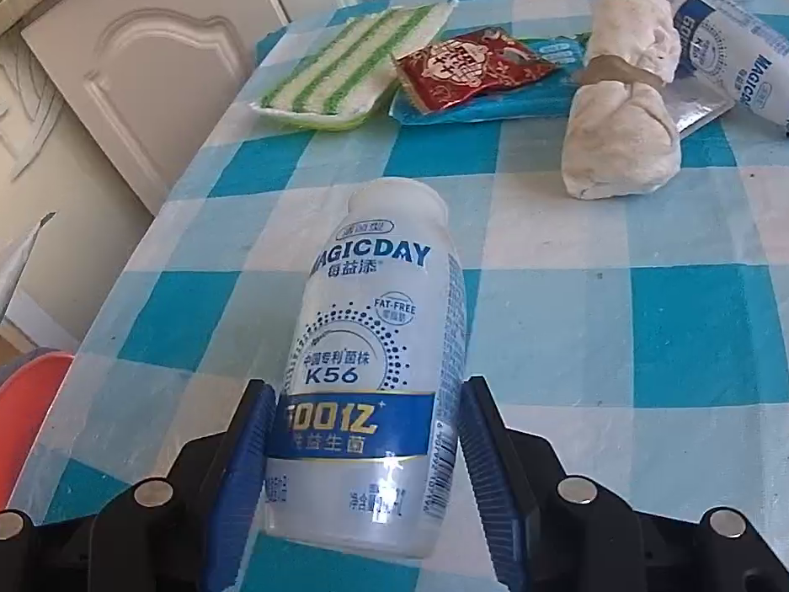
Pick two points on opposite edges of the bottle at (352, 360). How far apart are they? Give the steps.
Real span ≈ 3.8 cm
Edge pixels: (291, 350), (461, 378)
Span in pixels = √((461 - 291)² + (378 - 350)²) = 172 px
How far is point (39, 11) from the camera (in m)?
0.521
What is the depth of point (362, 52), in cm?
30.4
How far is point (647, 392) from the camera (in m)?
0.143
